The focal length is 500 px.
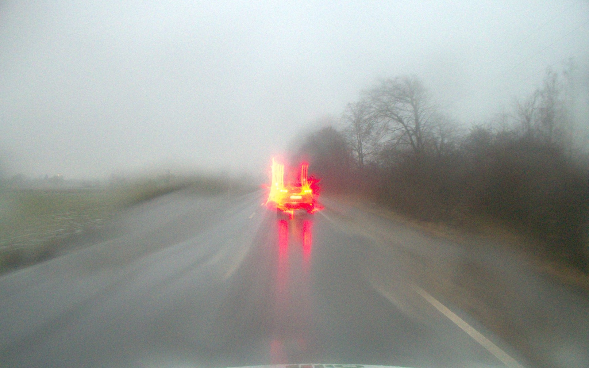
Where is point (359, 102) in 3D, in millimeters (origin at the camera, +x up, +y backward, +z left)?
(6245, -41508, -5073)

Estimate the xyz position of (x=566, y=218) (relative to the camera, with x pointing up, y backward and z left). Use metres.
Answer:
(-0.77, -10.83, -5.84)

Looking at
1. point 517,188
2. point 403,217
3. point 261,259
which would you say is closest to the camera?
point 261,259

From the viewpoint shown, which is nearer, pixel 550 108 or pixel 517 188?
pixel 517 188

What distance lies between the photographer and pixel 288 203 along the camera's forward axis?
22.1m

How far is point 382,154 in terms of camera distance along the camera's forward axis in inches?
1562

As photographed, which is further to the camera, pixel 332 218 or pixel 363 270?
pixel 332 218

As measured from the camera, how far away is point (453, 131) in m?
37.3

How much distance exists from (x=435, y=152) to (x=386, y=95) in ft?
57.9

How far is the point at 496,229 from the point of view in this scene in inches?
618

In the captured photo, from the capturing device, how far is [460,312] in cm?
607

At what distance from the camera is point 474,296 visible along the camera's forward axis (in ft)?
24.0

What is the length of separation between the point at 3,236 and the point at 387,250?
21.7 metres

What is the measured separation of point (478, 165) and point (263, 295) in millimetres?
12929

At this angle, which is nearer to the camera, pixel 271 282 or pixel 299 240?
pixel 271 282

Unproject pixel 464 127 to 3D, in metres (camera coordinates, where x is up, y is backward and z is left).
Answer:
(3.78, -36.55, -12.18)

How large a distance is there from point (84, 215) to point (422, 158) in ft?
93.9

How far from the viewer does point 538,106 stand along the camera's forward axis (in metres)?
52.3

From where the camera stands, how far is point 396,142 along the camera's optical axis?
39323 millimetres

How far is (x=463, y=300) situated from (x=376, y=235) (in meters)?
8.32

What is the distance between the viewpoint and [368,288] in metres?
7.19

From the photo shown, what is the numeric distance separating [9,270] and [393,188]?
23.3 meters

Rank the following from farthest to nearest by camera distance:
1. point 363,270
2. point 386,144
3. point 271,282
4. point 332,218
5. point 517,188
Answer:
point 386,144, point 332,218, point 517,188, point 363,270, point 271,282
